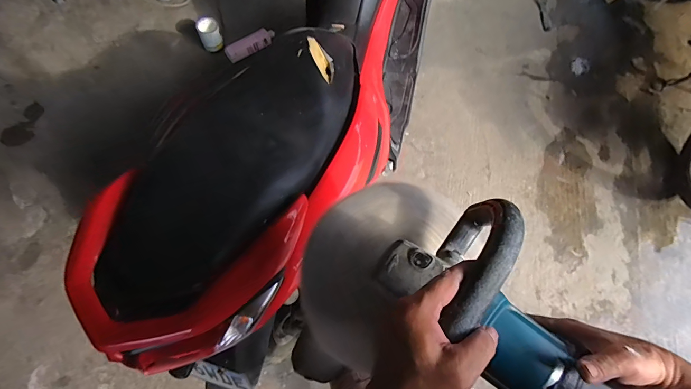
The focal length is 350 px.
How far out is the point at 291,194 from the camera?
2.148ft

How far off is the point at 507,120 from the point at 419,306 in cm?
157.0

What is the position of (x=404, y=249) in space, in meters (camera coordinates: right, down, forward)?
(0.068, 0.063, 0.401)

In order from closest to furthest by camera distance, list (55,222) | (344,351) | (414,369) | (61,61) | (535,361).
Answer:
(414,369)
(535,361)
(344,351)
(55,222)
(61,61)

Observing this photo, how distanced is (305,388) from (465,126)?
126.9 centimetres

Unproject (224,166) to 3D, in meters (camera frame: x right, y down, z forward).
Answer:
(-0.215, -0.050, 0.627)

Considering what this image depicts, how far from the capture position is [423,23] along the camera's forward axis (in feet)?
4.27

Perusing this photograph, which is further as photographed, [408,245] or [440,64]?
[440,64]

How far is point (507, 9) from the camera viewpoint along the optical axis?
187.0 centimetres

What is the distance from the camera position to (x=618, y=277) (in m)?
1.40

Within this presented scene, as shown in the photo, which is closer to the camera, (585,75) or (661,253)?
(661,253)

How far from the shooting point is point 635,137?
1.62m

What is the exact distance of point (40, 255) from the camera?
1.36 m

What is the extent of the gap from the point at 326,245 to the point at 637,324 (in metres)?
1.50

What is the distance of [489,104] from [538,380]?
4.964ft

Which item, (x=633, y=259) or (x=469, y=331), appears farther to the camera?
(x=633, y=259)

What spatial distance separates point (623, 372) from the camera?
1.079 ft

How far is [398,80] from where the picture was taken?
1.37 metres

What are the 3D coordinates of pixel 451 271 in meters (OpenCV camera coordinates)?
(0.095, 0.069, 0.316)

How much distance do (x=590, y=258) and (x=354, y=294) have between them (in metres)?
1.39

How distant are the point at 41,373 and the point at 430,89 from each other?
1.86 meters

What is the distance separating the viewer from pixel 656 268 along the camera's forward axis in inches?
55.92

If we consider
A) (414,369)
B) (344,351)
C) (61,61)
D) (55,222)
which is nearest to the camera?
(414,369)
